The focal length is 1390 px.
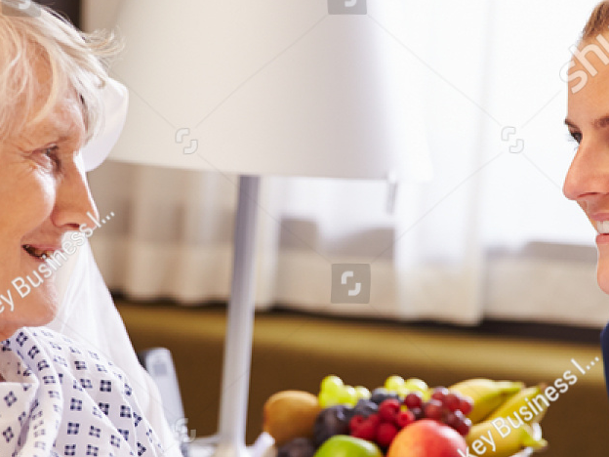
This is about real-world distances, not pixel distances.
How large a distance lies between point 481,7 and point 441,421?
41.5 inches

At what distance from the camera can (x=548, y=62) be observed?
8.08 ft

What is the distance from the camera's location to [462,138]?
100 inches

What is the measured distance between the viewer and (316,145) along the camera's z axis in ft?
6.07

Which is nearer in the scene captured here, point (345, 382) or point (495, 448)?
point (495, 448)

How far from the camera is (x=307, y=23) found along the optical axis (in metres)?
1.86

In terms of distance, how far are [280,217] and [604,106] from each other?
1369 mm

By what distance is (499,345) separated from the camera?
2.50 m

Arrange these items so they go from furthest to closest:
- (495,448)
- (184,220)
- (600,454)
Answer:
(184,220) → (600,454) → (495,448)

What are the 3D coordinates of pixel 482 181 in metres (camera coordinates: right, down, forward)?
(0.32, -0.08, 2.51)

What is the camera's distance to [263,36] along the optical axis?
1858 mm

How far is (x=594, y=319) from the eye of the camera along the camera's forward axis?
244cm

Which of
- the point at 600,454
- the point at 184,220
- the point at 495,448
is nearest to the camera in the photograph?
the point at 495,448

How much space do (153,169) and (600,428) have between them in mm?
1020

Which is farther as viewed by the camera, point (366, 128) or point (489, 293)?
point (489, 293)

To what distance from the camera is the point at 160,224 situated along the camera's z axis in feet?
9.22

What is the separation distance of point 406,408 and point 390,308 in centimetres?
88

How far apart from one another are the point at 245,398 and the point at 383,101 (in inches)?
19.2

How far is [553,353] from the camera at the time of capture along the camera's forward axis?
2422mm

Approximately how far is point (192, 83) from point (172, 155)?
100mm

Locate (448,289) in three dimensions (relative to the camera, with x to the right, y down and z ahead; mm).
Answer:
(262, 111, 2529)

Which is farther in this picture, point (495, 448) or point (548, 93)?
point (548, 93)

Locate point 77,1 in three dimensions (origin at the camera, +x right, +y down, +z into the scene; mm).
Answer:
(-461, -459, 2885)
